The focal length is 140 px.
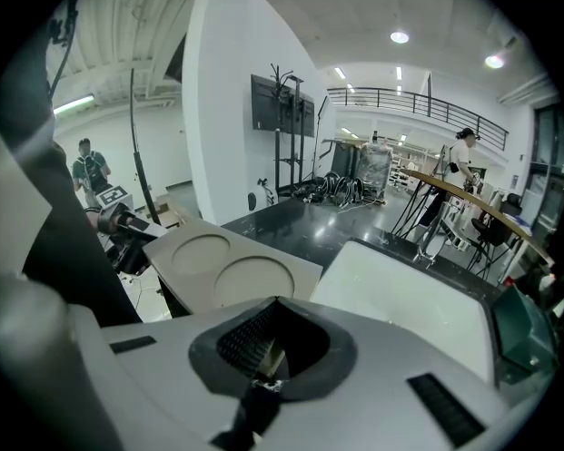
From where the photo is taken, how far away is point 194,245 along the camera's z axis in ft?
0.592

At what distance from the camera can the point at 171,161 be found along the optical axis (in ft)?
9.067

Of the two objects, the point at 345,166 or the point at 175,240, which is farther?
the point at 345,166

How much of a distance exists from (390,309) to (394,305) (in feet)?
0.047

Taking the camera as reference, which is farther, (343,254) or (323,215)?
(323,215)

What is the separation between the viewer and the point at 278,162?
156.5 centimetres

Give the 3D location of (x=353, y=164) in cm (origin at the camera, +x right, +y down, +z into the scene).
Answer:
(166.9, -142.3, 285.6)

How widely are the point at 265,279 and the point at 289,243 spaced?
0.552ft

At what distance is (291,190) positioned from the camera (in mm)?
2051

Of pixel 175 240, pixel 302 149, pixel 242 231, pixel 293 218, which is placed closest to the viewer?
pixel 175 240

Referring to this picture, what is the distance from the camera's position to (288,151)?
197.1cm

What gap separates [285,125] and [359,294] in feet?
6.392

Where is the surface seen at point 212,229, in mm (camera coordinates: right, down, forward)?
(-117, 6, 215)

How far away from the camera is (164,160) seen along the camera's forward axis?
263.0cm

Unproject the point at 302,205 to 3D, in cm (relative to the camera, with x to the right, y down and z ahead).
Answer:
(7.8, -7.5, 50.7)

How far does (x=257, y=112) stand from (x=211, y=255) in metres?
1.672

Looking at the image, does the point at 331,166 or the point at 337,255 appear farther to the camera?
the point at 331,166

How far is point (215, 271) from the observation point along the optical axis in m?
0.144

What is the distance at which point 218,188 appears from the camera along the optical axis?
65.3cm

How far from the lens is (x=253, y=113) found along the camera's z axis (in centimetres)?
122.1

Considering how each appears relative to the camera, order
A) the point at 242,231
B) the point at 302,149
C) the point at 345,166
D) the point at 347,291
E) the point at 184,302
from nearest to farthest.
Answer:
the point at 184,302, the point at 347,291, the point at 242,231, the point at 302,149, the point at 345,166

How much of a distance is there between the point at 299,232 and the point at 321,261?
10.6 cm

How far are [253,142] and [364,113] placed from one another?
523.4 cm
